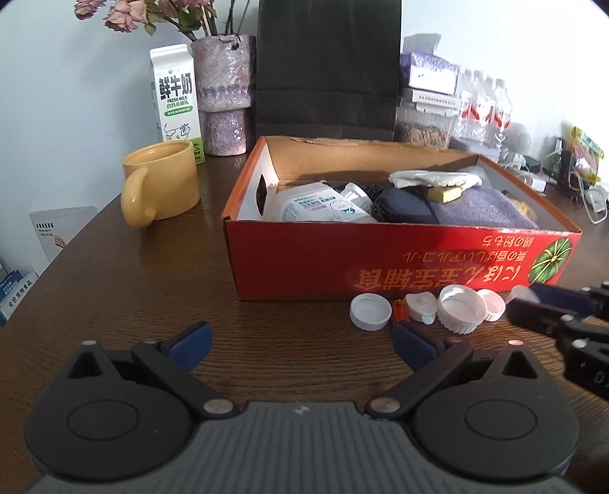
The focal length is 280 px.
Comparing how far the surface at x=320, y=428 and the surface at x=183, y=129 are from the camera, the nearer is the surface at x=320, y=428.
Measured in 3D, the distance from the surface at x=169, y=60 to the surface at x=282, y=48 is 19.6 centimeters.
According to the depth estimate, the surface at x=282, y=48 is 39.7 centimeters from the camera.
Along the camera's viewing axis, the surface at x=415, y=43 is 40.7 centimeters out.
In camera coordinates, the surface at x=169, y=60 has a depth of 35.8 centimeters.
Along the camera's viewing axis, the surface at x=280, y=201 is 25.5 centimeters out.
